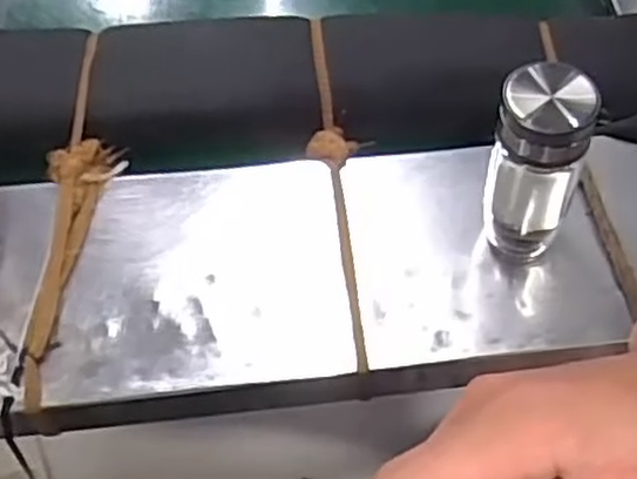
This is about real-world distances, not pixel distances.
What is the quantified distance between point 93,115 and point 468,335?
44.2cm

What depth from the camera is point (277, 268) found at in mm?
762

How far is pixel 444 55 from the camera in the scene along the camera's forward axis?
0.868m

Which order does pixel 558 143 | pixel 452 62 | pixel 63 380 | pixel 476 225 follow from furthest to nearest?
pixel 452 62 → pixel 476 225 → pixel 63 380 → pixel 558 143

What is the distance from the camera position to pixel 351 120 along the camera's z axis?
0.918 meters

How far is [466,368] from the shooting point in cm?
70.5

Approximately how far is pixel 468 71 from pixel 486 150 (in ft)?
0.365

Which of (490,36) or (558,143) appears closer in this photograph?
(558,143)

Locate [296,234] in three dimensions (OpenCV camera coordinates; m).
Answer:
(-0.021, -0.005, 0.784)

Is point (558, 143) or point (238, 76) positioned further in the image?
point (238, 76)

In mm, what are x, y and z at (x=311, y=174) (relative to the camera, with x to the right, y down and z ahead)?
(-6, -66, 820)

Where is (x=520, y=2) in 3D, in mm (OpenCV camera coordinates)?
(248, -291, 975)

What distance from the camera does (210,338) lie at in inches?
28.72

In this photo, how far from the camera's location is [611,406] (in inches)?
8.63

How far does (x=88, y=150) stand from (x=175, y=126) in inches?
4.17

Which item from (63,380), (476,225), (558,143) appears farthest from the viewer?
(476,225)

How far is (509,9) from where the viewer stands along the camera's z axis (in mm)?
975

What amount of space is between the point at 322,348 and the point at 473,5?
0.501m

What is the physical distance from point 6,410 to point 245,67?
418 mm

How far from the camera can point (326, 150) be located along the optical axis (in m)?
0.829

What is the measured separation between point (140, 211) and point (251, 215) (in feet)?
0.357

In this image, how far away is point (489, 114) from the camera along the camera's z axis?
93.1 cm
